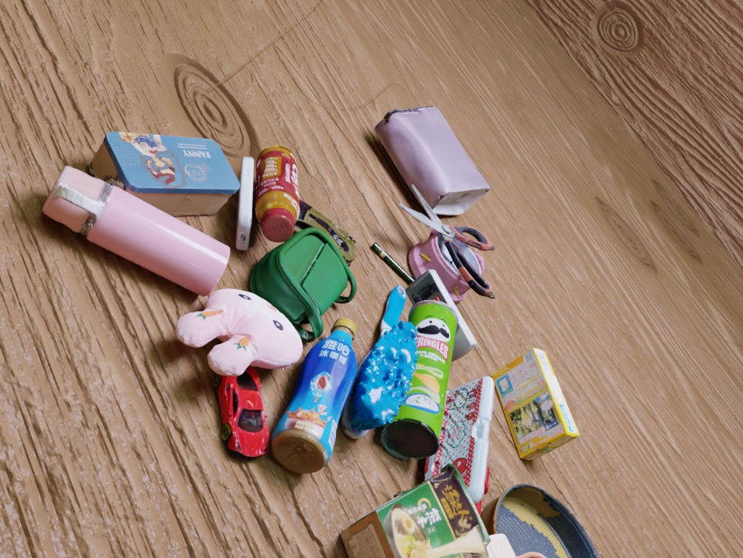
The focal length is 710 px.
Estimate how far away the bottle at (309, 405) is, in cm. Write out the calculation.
Edges: (341, 317), (294, 473)
Real span parallel to the image plane ≈ 18.5 cm
Apparent span = √((341 - 294)² + (473 - 317)²) = 163 px
Depth = focal length · real span / apparent span = 710 · 18.5 / 163 = 80.6 cm
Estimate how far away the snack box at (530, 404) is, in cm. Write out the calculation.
Edges: (515, 359), (552, 450)
Real span parallel to the image plane ≈ 14.3 cm
Apparent span = √((552 - 515)² + (450 - 359)²) = 98 px
Depth = focal length · real span / apparent span = 710 · 14.3 / 98 = 103.6 cm
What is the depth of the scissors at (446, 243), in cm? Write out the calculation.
Edges: (410, 185), (493, 297)
Real span parallel to the image plane ≈ 22.1 cm
Apparent span = √((493 - 410)² + (297 - 185)²) = 139 px
Depth = focal length · real span / apparent span = 710 · 22.1 / 139 = 112.9 cm
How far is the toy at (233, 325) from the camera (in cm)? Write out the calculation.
Edges: (175, 334), (299, 334)
Real span parallel to the image plane ≈ 13.5 cm
Apparent span = 299 - 175 = 124 px
Depth = focal length · real span / apparent span = 710 · 13.5 / 124 = 77.3 cm
